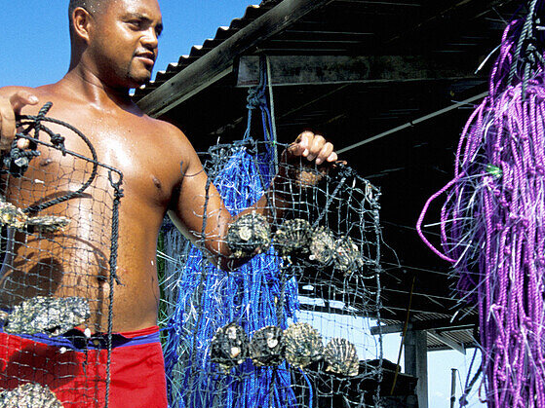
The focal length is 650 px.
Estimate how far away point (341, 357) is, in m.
2.174
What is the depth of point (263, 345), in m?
2.090
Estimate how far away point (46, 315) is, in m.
1.635
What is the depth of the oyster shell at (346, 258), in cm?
221.7
